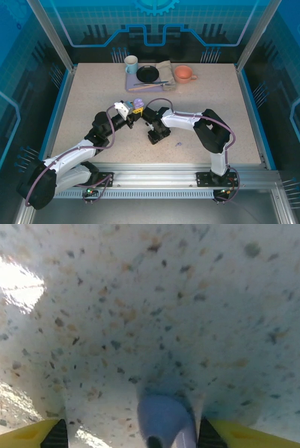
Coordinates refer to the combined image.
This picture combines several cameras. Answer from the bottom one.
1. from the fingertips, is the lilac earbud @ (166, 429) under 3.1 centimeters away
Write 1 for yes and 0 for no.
1
